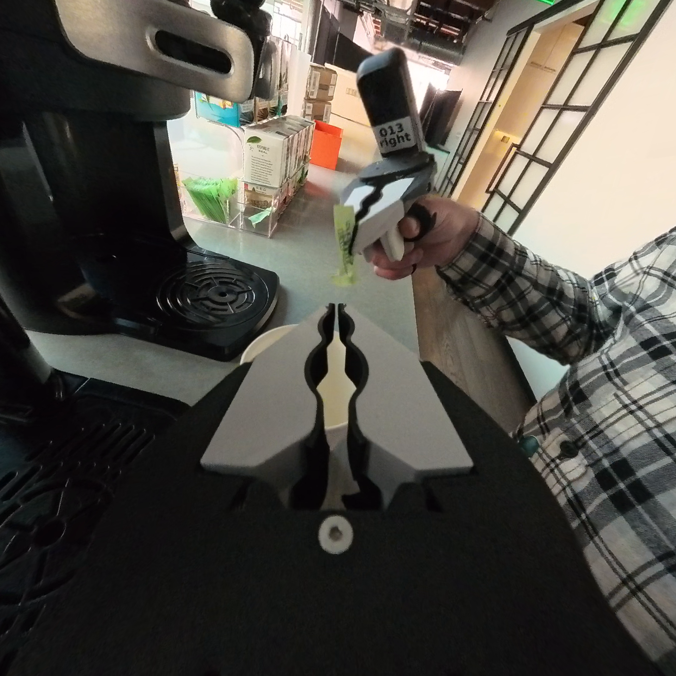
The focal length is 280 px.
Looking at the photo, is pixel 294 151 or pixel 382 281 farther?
pixel 294 151

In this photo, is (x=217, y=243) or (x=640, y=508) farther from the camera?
(x=217, y=243)

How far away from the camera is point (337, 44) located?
4.018 meters

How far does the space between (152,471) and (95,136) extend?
0.416 meters

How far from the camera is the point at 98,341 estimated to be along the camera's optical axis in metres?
0.287

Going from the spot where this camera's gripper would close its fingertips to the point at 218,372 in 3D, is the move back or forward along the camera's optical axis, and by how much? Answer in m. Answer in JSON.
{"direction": "forward", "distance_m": 0.144}

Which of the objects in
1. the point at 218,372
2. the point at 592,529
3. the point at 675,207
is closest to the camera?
the point at 592,529

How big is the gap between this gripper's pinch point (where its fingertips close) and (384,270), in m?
0.199

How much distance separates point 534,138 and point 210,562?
407.6 centimetres

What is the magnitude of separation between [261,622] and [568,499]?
25.8 centimetres

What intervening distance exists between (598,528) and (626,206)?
2.412 m

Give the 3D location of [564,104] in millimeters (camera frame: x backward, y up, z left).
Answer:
(-2550, 2104, -2041)

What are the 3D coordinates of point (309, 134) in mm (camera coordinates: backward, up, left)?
(-734, 527, 74)

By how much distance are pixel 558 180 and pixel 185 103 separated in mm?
3128

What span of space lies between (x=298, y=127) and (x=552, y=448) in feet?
2.393

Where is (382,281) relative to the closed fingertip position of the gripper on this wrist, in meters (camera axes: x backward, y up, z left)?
(-0.370, 0.089, -0.082)

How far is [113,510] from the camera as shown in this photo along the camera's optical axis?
57 millimetres

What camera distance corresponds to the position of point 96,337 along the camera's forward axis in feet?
0.953

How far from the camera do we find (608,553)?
0.176 meters

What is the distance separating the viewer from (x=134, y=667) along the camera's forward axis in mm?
37

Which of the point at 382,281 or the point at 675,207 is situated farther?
the point at 675,207

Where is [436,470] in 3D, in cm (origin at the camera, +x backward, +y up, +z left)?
(-6.3, -3.0, -2.2)

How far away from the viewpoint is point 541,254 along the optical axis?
2.350 metres

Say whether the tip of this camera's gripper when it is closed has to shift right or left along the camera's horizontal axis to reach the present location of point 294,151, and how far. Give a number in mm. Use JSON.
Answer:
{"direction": "left", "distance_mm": 93}

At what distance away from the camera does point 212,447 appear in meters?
0.068

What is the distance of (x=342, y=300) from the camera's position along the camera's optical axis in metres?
0.447

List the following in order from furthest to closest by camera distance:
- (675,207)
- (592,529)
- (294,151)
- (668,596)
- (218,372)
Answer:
(675,207) → (294,151) → (218,372) → (592,529) → (668,596)
